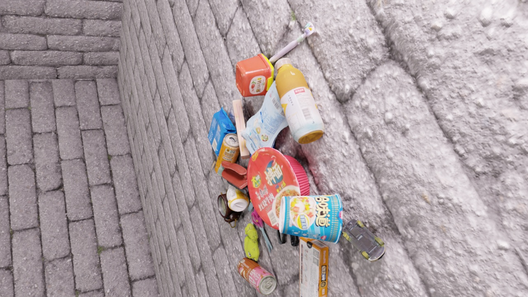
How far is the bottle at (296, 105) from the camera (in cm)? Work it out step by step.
Opposite edges: (281, 58), (312, 142)
True size ~ 18.7 cm
Apparent size = sqrt((312 - 281)**2 + (142 - 58)**2) = 90 px
Focal length ~ 380 px
Depth = focal length * true size / apparent size = 380 * 18.7 / 90 = 79.0 cm
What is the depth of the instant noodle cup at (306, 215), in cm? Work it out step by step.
Opposite edges: (278, 221), (342, 221)
True size ~ 12.4 cm
Apparent size = 342 - 278 = 64 px
Depth = focal length * true size / apparent size = 380 * 12.4 / 64 = 73.6 cm
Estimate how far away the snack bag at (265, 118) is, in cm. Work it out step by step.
Opposite edges: (275, 81), (250, 153)
True size ~ 18.3 cm
Apparent size = sqrt((275 - 250)**2 + (153 - 81)**2) = 76 px
Depth = focal length * true size / apparent size = 380 * 18.3 / 76 = 91.5 cm
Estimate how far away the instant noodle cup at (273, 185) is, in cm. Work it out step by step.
Opposite edges: (257, 149), (308, 195)
True size ~ 15.8 cm
Apparent size = sqrt((308 - 257)**2 + (195 - 149)**2) = 69 px
Depth = focal length * true size / apparent size = 380 * 15.8 / 69 = 87.0 cm
